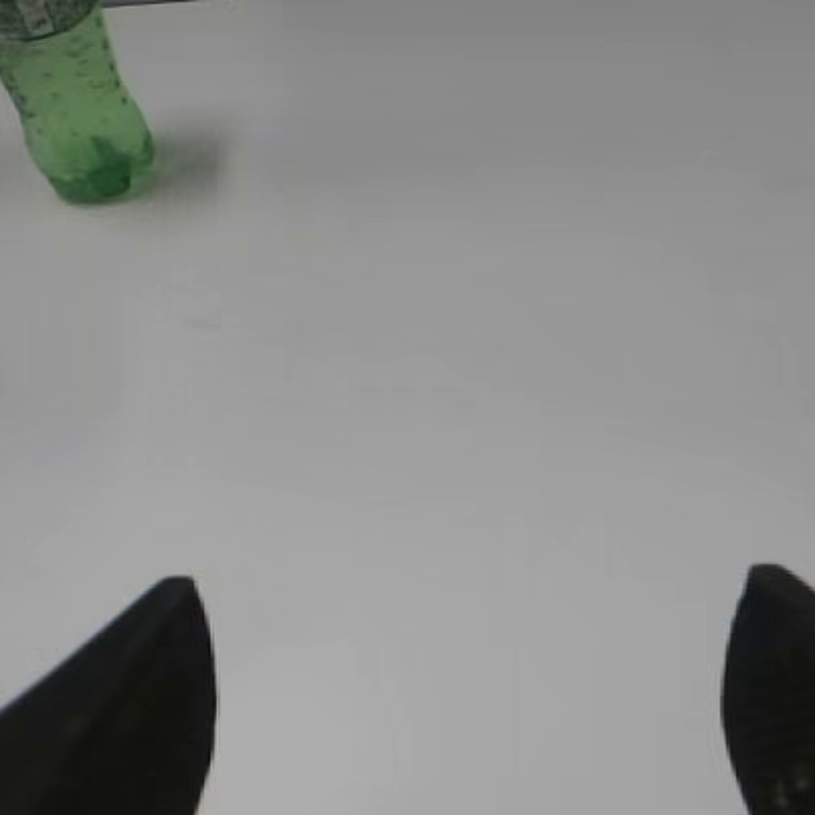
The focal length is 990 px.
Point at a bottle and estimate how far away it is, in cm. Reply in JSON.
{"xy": [45, 49], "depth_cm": 44.9}
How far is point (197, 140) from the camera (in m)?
0.54
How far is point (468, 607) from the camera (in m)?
0.37
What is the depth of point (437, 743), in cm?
33.7
